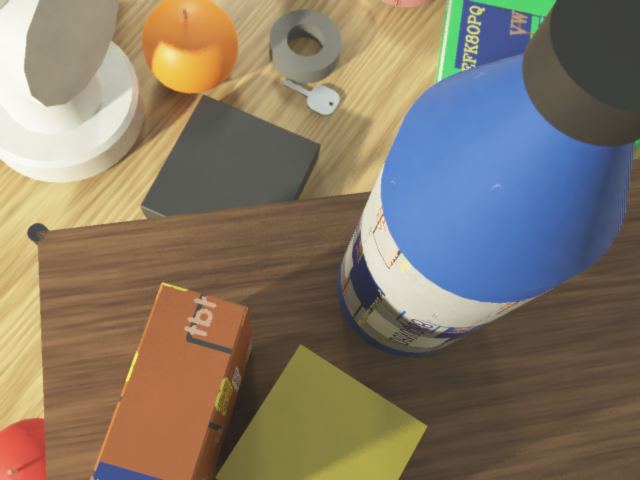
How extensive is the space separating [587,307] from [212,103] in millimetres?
328

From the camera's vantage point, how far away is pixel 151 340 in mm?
197

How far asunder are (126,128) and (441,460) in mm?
347

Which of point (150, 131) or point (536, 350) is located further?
point (150, 131)

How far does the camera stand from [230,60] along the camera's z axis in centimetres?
50.9

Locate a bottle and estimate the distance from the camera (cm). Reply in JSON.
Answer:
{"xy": [499, 183], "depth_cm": 14.3}

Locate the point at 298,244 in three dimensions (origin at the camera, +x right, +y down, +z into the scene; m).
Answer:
(-0.010, 0.002, 0.301)

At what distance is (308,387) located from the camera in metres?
0.229

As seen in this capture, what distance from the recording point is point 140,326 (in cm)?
28.3

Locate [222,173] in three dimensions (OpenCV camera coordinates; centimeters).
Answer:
(-7.5, -5.1, 49.6)

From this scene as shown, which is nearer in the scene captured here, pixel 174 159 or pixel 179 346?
pixel 179 346

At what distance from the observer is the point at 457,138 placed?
0.489 feet

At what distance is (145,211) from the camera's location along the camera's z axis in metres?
0.490

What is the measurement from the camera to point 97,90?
19.09 inches

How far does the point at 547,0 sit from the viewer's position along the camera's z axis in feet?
1.879

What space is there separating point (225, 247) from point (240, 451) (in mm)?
104

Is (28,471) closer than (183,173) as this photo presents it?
Yes
